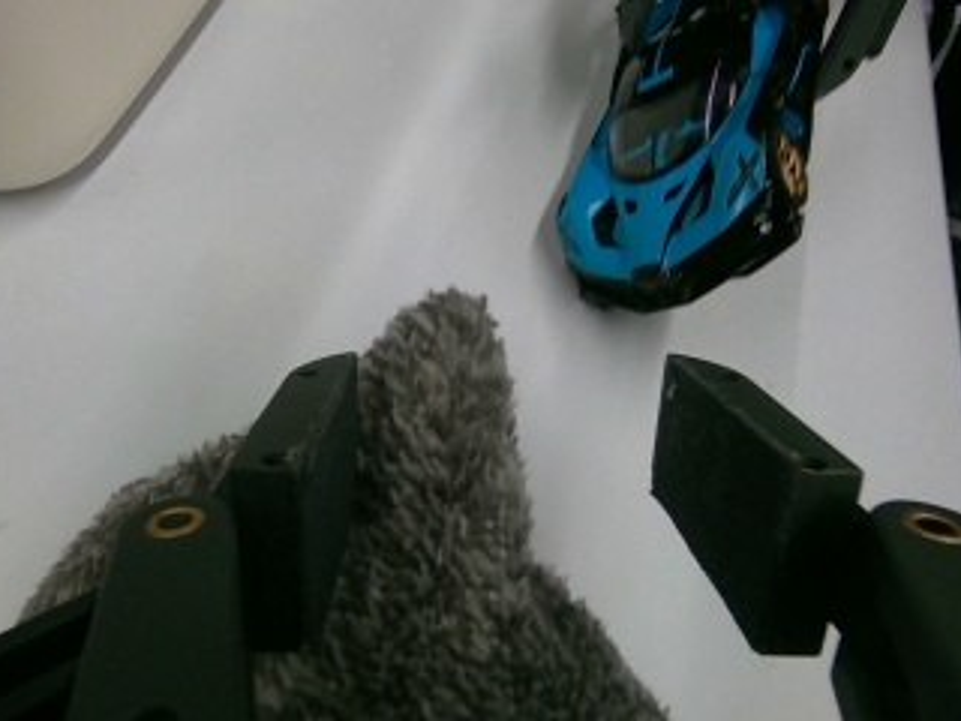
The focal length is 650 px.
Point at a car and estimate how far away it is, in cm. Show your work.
Position in the image: (686, 199)
Endpoints: (592, 140), (807, 164)
Apparent size = sqrt((807 - 592)**2 + (164 - 140)**2) = 216 px
Real size ~ 6.1 cm
Depth = focal length * real size / apparent size = 650 * 6.1 / 216 = 18.4 cm
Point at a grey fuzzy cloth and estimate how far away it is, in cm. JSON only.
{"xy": [463, 638], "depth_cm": 12.4}
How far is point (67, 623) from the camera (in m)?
0.061
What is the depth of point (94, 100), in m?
0.195
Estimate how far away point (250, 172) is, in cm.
21.8
